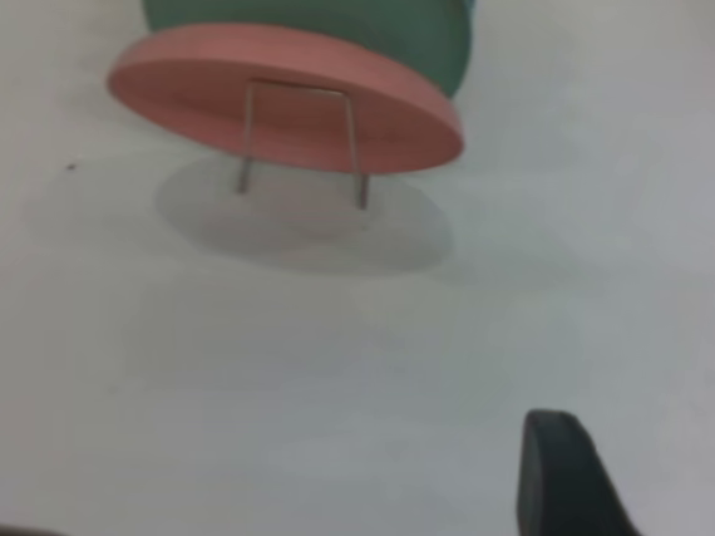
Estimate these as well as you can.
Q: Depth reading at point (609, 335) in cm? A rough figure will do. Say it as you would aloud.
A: Forty-nine centimetres
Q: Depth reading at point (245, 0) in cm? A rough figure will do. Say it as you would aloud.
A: Forty-eight centimetres
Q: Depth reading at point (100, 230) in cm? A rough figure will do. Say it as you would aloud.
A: Fifty-one centimetres
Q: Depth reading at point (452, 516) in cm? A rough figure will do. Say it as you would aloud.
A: Forty-two centimetres
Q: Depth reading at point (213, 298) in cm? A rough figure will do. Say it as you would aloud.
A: Forty-nine centimetres
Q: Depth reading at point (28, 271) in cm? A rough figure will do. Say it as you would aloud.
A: Forty-nine centimetres
